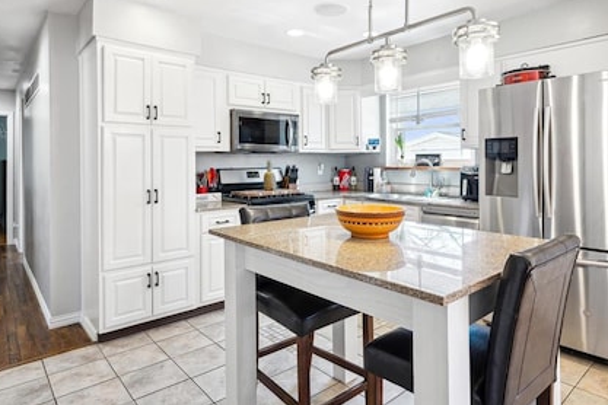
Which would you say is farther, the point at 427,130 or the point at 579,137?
the point at 427,130

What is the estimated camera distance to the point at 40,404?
245 centimetres

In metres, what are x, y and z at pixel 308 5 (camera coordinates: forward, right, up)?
(3.02, 0.04, 1.53)

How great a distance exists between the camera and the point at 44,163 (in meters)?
3.61

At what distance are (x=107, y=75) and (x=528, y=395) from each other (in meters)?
3.11

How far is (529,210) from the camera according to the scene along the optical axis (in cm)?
277

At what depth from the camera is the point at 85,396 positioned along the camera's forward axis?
8.19 feet

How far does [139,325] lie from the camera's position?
3.36 metres

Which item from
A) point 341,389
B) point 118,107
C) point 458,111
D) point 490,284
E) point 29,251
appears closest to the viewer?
point 490,284

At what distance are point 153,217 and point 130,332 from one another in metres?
0.88

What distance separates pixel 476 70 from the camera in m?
1.62

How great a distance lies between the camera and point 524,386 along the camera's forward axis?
4.22ft

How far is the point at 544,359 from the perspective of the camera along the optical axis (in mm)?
1373

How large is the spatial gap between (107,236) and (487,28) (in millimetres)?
2837

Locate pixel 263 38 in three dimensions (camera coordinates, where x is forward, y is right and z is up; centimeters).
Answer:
(392, -39, 163)

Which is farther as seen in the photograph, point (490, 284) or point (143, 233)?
point (143, 233)

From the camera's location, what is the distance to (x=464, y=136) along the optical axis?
12.0 ft

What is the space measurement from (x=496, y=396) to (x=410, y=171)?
357 centimetres

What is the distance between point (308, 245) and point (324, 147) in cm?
314

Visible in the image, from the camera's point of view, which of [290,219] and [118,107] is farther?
[118,107]

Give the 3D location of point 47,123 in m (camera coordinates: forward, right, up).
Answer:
(3.40, -2.07, 0.66)

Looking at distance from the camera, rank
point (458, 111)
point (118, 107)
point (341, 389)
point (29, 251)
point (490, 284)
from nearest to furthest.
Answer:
point (490, 284), point (341, 389), point (118, 107), point (458, 111), point (29, 251)

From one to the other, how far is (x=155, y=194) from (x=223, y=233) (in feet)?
5.24
